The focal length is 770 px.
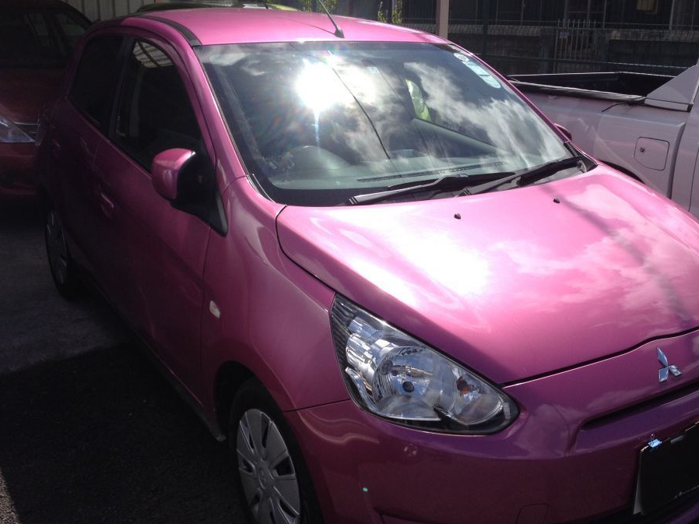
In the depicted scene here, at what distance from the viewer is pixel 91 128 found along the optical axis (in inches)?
150

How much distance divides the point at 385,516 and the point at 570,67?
29.8 ft

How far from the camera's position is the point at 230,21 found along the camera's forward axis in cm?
335

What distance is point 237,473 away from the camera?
2.63m

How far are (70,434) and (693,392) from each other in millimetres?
2462

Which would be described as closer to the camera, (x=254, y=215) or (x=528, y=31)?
(x=254, y=215)

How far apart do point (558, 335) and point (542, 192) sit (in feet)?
3.00

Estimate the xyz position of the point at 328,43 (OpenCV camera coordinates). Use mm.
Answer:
(-85, -904, 3205)

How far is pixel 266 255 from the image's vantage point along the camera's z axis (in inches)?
92.8

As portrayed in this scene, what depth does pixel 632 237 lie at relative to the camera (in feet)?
8.35

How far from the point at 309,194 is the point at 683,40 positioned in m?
8.15

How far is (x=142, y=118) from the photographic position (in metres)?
3.34

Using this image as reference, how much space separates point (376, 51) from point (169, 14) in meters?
1.03

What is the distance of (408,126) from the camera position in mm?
3006

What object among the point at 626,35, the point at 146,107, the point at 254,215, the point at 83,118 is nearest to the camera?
the point at 254,215

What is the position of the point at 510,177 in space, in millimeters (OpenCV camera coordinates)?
(608, -318, 2887)

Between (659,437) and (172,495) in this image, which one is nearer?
(659,437)

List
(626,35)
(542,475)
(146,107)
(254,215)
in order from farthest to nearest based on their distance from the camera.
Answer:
(626,35)
(146,107)
(254,215)
(542,475)

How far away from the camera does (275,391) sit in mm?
2175

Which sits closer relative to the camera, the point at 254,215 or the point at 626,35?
the point at 254,215

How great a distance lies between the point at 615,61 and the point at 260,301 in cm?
848

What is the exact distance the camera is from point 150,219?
3.00m

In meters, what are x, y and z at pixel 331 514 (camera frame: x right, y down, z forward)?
(-0.05, 0.69, 2.07)
